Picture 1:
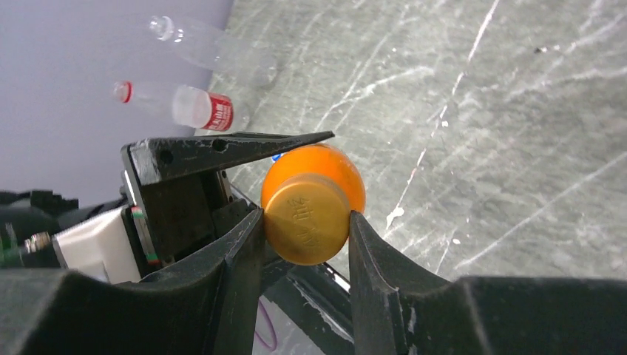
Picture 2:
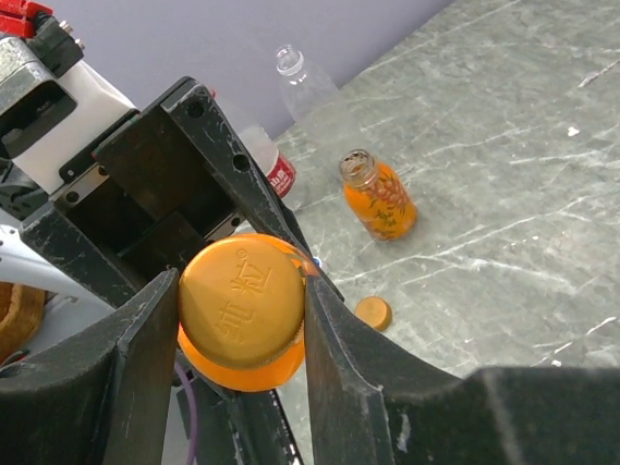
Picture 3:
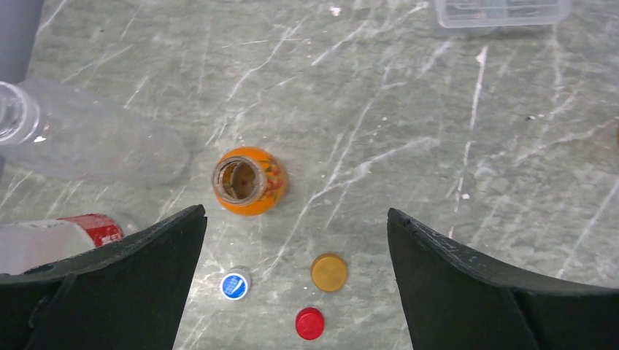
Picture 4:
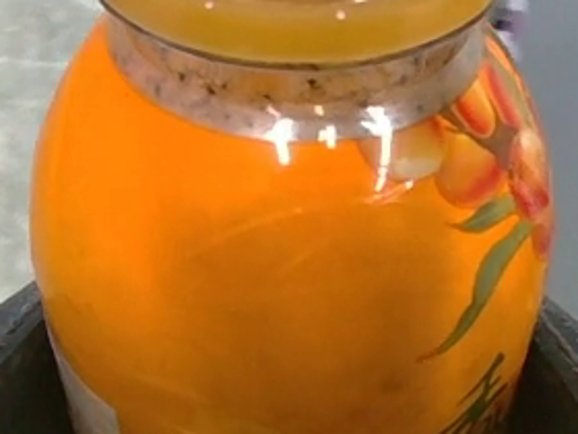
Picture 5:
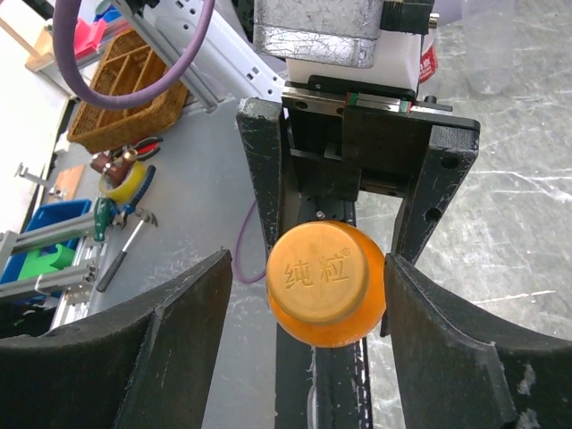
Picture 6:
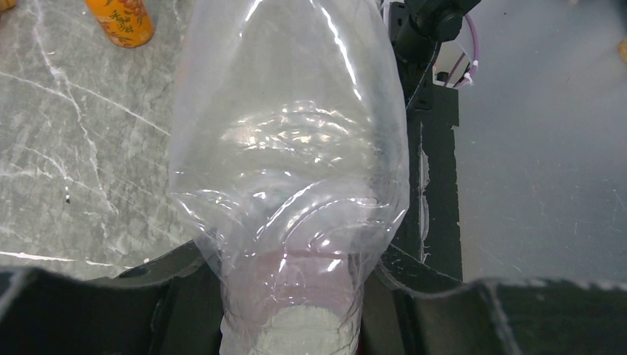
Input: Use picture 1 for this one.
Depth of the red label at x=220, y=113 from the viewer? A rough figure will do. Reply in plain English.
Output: Approximately 56 centimetres.
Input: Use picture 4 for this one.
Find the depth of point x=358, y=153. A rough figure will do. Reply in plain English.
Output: I'd say 8 centimetres.
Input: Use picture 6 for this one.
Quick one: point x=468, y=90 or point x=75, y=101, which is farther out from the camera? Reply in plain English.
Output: It's point x=468, y=90.
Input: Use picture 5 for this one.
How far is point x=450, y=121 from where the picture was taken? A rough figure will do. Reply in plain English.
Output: Roughly 16 centimetres.
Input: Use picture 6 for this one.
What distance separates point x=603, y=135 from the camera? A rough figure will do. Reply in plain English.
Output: Roughly 51 centimetres.
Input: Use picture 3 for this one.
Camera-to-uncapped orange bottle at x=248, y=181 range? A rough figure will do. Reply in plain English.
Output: 25 centimetres from the camera.
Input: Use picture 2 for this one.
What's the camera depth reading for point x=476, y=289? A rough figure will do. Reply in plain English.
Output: Point x=476, y=289 sits about 50 centimetres away.
